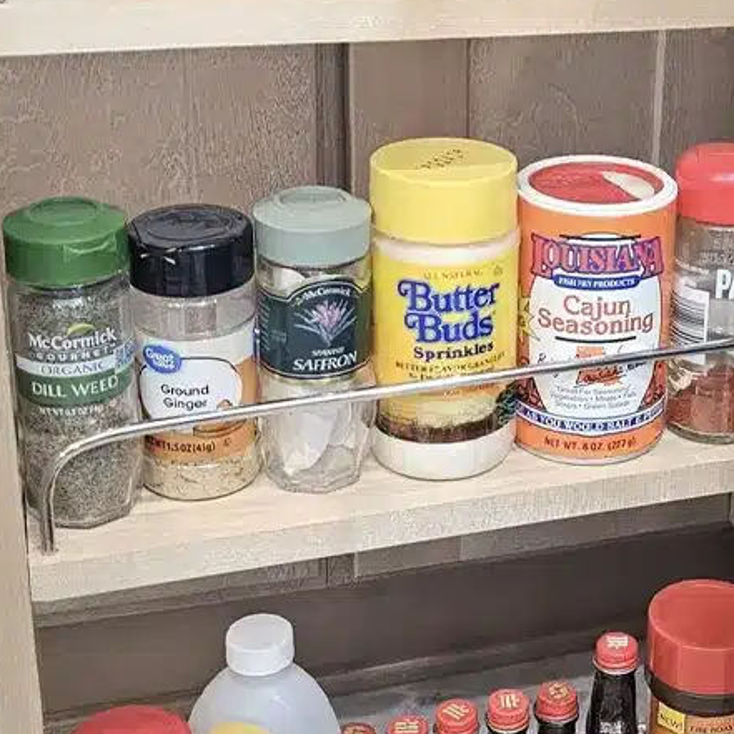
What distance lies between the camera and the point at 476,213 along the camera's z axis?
0.74 metres

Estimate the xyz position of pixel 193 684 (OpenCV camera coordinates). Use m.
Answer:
(-0.17, 0.30, 1.46)

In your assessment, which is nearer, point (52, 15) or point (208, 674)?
point (52, 15)

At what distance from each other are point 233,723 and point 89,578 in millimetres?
177

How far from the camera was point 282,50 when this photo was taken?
1.21 m

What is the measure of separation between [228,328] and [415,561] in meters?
0.76

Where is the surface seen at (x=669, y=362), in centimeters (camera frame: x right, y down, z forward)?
(16, 0, 83)

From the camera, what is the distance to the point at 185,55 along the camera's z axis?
46.2 inches

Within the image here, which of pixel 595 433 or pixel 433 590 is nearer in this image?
pixel 595 433

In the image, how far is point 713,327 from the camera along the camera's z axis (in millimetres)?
814

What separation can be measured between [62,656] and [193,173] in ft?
1.58

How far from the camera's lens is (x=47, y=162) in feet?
3.91

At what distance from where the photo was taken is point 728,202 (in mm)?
794

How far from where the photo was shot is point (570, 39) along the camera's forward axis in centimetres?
128

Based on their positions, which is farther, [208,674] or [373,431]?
[208,674]

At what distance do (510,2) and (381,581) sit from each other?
898 millimetres

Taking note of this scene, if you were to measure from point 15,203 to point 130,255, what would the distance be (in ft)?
1.61

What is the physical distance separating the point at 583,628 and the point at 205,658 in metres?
0.39

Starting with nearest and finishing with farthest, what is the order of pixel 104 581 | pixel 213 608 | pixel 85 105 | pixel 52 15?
pixel 52 15
pixel 104 581
pixel 85 105
pixel 213 608

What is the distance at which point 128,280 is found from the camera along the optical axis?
74 centimetres

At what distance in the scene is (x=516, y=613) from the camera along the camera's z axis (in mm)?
1547

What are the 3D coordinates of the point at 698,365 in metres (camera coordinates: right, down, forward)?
(0.18, 0.00, 0.82)

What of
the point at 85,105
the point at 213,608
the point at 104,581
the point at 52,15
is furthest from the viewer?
the point at 213,608
